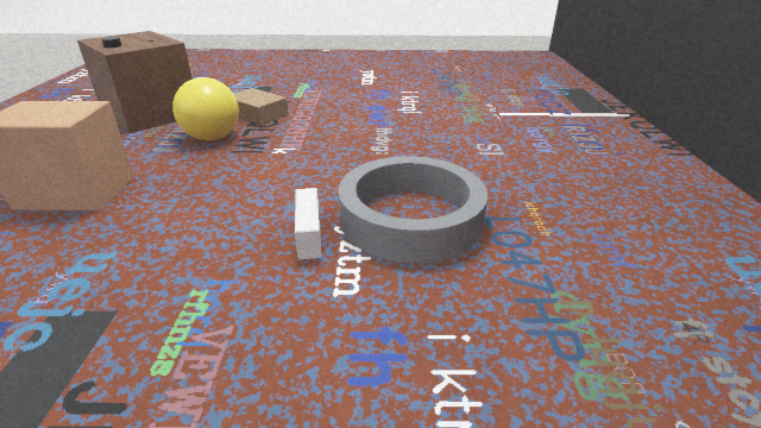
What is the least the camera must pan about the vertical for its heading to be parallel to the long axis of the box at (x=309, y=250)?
8 degrees
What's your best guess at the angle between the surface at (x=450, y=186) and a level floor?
90 degrees
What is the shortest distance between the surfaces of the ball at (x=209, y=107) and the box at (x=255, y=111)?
0.9 inches
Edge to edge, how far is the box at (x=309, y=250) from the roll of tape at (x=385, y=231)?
0.5 inches
